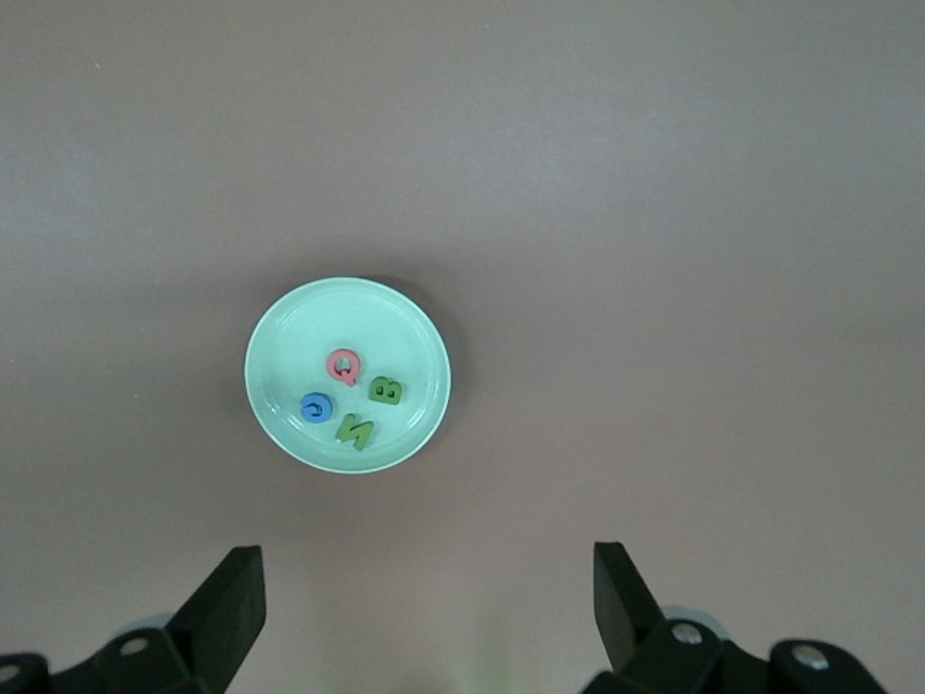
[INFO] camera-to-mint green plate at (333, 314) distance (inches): 22
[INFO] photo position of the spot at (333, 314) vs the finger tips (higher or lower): higher
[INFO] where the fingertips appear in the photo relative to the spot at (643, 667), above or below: above
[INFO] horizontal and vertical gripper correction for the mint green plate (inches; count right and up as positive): (-5, 2)
